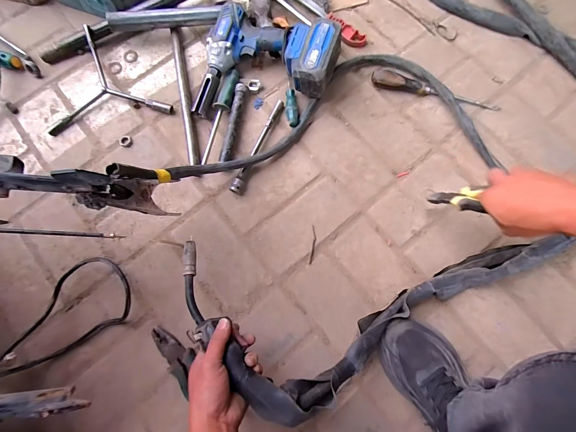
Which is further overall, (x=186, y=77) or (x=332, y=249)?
(x=186, y=77)

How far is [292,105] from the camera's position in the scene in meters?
0.56

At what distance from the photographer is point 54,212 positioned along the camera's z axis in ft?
1.80

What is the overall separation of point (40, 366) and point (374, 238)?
59.5 centimetres

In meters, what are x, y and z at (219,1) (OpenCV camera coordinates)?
(-0.140, -0.436, 0.598)

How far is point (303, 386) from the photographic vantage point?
0.40 metres

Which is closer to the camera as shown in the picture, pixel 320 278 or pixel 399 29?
pixel 320 278

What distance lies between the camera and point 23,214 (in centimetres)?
53.8

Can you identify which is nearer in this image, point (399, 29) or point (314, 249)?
point (314, 249)

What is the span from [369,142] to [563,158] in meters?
0.37

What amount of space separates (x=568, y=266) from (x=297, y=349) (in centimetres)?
50.4

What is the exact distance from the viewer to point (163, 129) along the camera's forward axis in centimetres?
57.5

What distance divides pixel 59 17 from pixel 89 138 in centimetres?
29.4

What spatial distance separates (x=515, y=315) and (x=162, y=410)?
606mm

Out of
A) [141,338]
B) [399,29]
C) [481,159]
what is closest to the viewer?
[141,338]

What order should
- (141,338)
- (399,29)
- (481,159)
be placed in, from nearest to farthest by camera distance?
1. (141,338)
2. (481,159)
3. (399,29)

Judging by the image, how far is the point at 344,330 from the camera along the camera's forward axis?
0.50m

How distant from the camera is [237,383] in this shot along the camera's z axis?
1.232ft

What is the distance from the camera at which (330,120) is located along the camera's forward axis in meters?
0.58

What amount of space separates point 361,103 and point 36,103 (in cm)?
64.0

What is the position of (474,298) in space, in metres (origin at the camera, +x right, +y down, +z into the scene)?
(0.321, 0.142, 0.507)

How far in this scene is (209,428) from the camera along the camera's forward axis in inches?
12.72

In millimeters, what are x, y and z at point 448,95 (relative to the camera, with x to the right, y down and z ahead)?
(307, -231, 563)
